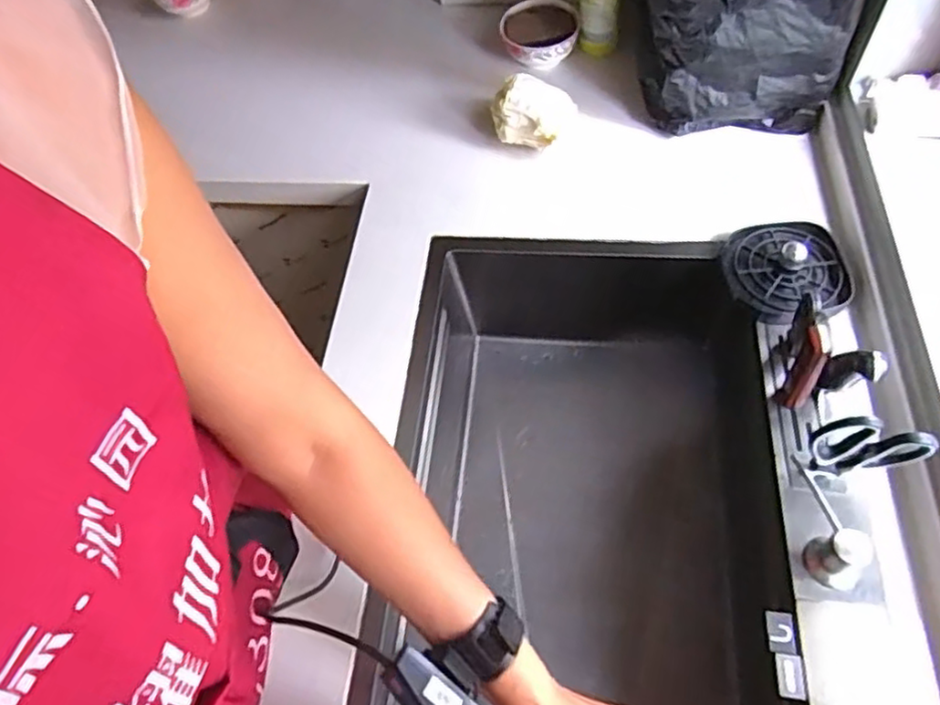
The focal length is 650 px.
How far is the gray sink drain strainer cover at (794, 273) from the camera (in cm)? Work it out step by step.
Endpoints: (723, 273), (849, 273)
Physical span ≈ 13.8 cm
Span in pixels = 849 − 723 = 126 px
Distance from the camera = focal length × physical span ÷ span in pixels = 650 × 13.8 ÷ 126 = 71.2 cm
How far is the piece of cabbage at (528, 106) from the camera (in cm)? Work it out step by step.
Endpoints: (490, 110), (577, 110)
Physical span ≈ 11.7 cm
Span in pixels = 577 − 490 = 87 px
Distance from the camera = focal length × physical span ÷ span in pixels = 650 × 11.7 ÷ 87 = 87.4 cm
